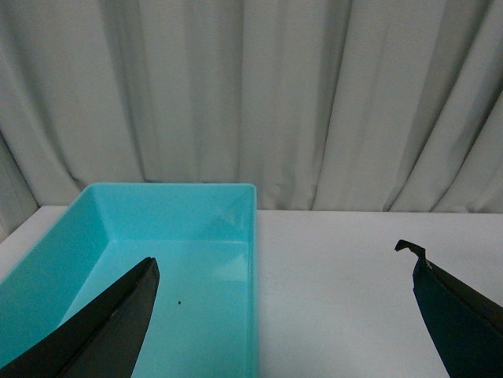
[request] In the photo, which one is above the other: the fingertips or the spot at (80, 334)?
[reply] the fingertips
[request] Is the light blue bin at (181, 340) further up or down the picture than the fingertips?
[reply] down
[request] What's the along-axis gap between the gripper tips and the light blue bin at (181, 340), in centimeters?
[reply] 14.5
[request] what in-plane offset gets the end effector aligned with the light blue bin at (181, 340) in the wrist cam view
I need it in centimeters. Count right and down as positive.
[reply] [-8.8, 25.0]
